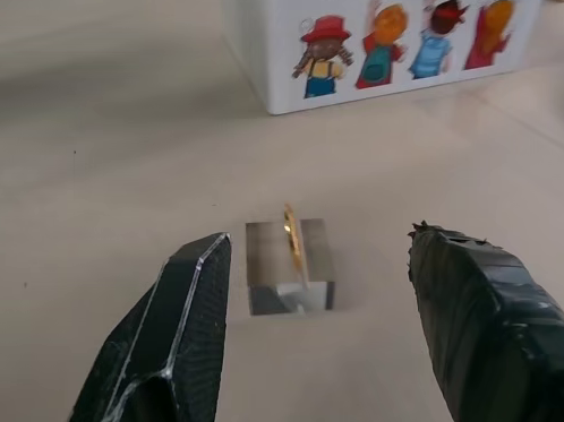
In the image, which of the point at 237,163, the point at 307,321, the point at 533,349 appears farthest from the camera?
the point at 237,163

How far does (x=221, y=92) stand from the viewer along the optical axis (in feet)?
0.868

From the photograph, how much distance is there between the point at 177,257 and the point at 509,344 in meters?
0.055

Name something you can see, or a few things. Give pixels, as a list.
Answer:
- clear block (287, 268)

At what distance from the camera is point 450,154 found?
0.223m

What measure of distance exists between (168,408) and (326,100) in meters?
0.210

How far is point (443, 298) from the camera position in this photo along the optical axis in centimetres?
8.3

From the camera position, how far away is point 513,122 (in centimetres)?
24.4

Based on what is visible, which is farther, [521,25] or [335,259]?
[521,25]

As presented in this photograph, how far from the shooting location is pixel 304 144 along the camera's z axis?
0.229m

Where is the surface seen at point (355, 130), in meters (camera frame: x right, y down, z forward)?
(0.038, -0.043, 0.238)

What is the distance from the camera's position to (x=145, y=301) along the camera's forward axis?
0.071 metres

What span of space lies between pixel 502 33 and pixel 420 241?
8.46 inches

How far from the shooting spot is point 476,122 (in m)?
0.243

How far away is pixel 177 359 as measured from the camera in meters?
0.062

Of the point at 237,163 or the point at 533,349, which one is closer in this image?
the point at 533,349

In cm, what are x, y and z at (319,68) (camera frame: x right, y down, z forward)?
(2.0, -7.5, 23.3)

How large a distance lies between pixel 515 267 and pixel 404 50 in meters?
0.196
